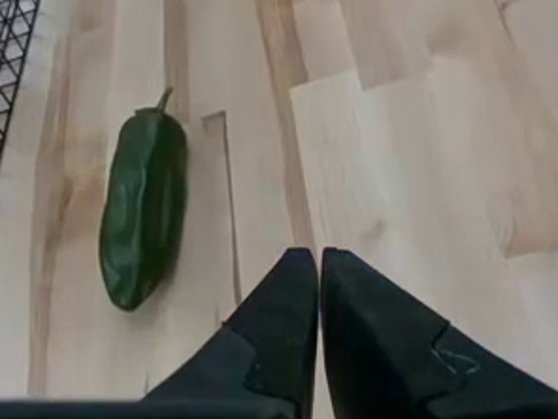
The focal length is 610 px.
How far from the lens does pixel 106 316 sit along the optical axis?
348 millimetres

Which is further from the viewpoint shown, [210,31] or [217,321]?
[210,31]

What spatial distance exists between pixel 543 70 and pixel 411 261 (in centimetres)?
12.8

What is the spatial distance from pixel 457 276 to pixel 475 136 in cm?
7.9

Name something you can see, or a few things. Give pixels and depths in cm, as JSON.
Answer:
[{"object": "dark green pepper", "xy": [146, 206], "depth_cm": 33.8}]

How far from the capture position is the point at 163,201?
1.139 ft

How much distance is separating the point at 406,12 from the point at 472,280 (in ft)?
0.594

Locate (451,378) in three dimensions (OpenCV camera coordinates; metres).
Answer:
(0.017, 0.017, 0.063)

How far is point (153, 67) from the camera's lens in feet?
1.427

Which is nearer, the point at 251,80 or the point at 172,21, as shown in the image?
the point at 251,80

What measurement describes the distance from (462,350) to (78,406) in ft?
0.154

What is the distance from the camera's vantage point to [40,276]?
1.240 ft

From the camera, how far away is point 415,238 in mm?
307

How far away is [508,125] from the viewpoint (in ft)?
1.046

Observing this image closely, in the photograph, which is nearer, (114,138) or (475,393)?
(475,393)

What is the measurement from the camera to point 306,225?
33.2 centimetres

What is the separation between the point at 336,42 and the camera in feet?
1.267

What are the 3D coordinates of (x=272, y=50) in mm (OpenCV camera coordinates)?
(-5, -107, 402)
